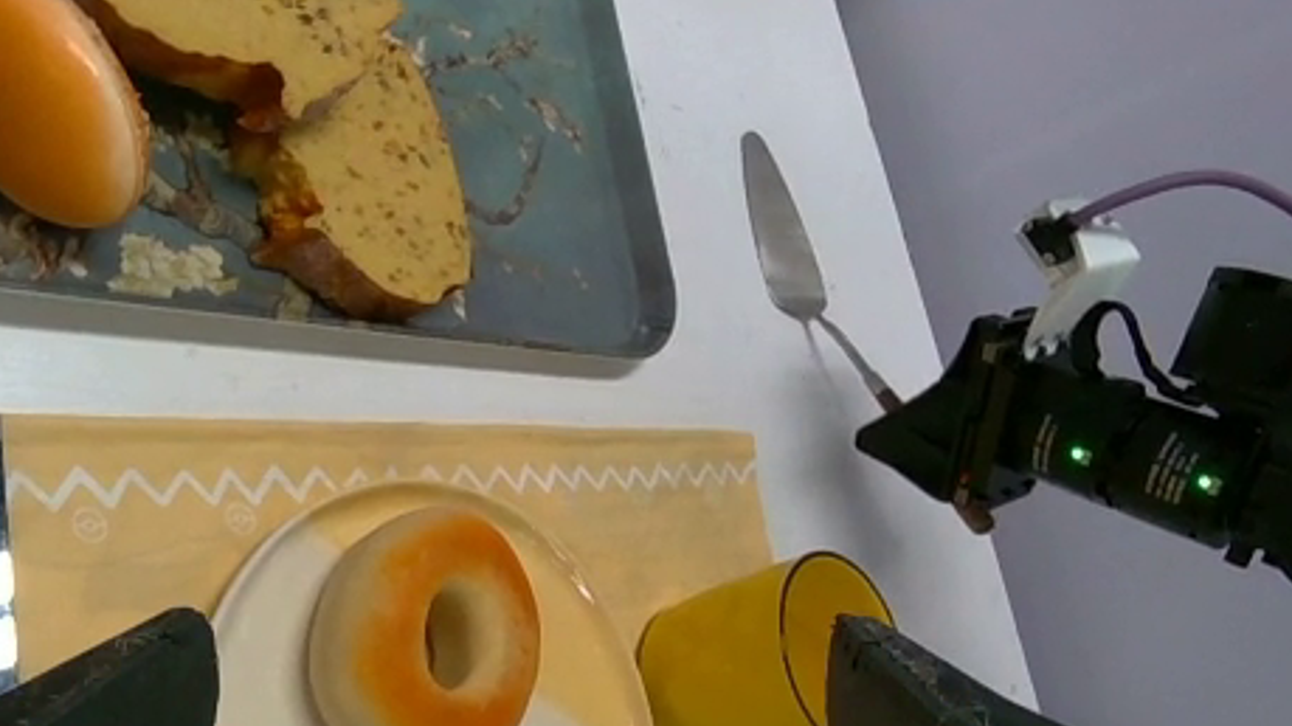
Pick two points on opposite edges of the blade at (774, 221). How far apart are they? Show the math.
Actual size: about 11.9 cm
Endpoints: (746, 134), (806, 315)
Apparent size = sqrt((806 - 746)^2 + (315 - 134)^2) = 191 px
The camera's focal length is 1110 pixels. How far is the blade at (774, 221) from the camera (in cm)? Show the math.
Depth = focal length * actual size / apparent size = 1110 * 11.9 / 191 = 69.2 cm
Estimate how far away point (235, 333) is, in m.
0.396
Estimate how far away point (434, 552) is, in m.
0.376
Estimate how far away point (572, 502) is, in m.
0.490
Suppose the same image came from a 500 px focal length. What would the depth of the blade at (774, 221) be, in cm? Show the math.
Depth = focal length * actual size / apparent size = 500 * 11.9 / 191 = 31.2 cm
